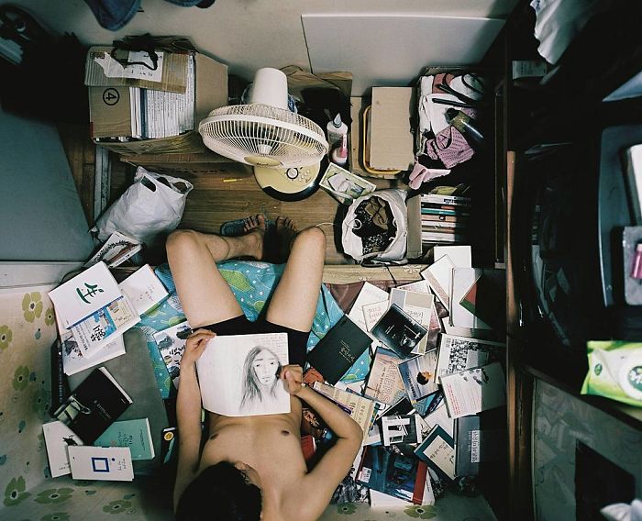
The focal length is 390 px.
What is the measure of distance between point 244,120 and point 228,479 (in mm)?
1162

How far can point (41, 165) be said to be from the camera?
6.52 feet

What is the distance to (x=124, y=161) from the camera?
2.21m

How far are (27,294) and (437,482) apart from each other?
200 cm

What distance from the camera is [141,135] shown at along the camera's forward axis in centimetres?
168

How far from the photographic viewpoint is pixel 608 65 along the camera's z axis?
109cm

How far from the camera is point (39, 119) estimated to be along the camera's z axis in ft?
6.53

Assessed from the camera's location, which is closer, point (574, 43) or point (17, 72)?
point (574, 43)

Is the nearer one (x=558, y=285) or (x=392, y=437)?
(x=558, y=285)

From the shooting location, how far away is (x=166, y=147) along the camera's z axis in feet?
5.88

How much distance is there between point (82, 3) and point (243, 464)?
6.15 ft

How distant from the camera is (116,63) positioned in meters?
1.63

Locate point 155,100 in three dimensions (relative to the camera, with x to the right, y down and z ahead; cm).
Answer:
(-70, -68, 165)

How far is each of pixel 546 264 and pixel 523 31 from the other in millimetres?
935

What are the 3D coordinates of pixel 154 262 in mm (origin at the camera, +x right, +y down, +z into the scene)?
(-907, 12, 2123)

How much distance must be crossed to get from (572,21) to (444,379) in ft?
4.66

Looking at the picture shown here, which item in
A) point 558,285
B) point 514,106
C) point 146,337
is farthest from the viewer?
point 146,337

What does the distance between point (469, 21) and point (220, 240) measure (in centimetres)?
139

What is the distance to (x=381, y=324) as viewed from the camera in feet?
5.93

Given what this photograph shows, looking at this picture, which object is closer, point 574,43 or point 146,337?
point 574,43

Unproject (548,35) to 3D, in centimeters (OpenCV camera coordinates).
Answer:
(71, -70, 121)

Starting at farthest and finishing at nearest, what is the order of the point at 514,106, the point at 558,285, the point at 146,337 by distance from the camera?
the point at 146,337 > the point at 514,106 > the point at 558,285

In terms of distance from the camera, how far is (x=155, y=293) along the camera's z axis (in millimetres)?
1759
